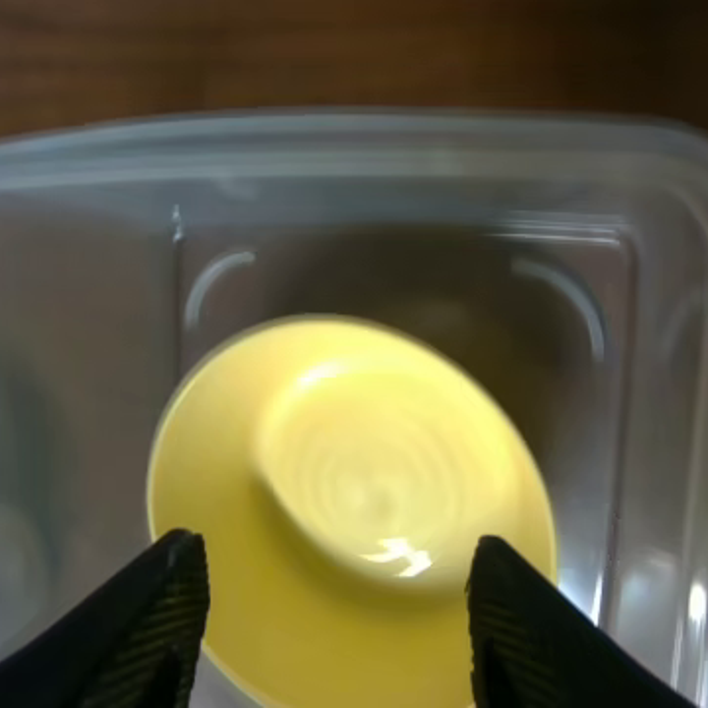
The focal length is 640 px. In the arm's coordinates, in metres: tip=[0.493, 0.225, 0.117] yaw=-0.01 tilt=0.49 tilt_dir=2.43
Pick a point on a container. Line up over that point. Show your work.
Container: pixel (557, 242)
Spot straight below the gripper: (471, 419)
Error right in the image ~ 0.023 m
Error up in the image ~ 0.055 m
Image right, in the arm's axes = (cos(yaw), sin(yaw)) = (cos(-0.01), sin(-0.01)) = (1.000, -0.010)
Image up, in the arm's axes = (-sin(yaw), cos(yaw)) = (0.010, 1.000)
Move = error right * image right + error up * image up = 0.023 * (1.000, -0.010) + 0.055 * (0.010, 1.000) = (0.024, 0.055) m
Target = tip + move = (0.493, 0.225) + (0.024, 0.055) = (0.517, 0.280) m
Distance to move = sqrt(0.024**2 + 0.055**2) = 0.060 m
Lined up already (within 0.02 m)? 0.060 >= 0.02, so no
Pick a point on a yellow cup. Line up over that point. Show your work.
Yellow cup: pixel (333, 589)
Spot straight below the gripper: (471, 419)
Error right in the image ~ -0.033 m
Error up in the image ~ -0.046 m
Image right, in the arm's axes = (cos(yaw), sin(yaw)) = (cos(-0.01), sin(-0.01)) = (1.000, -0.010)
Image up, in the arm's axes = (-sin(yaw), cos(yaw)) = (0.010, 1.000)
Move = error right * image right + error up * image up = -0.033 * (1.000, -0.010) + (-0.046) * (0.010, 1.000) = (-0.033, -0.046) m
Target = tip + move = (0.493, 0.225) + (-0.033, -0.046) = (0.460, 0.179) m
Distance to move = sqrt((-0.033)**2 + (-0.046)**2) = 0.057 m
Lined up already (within 0.02 m)? 0.057 >= 0.02, so no
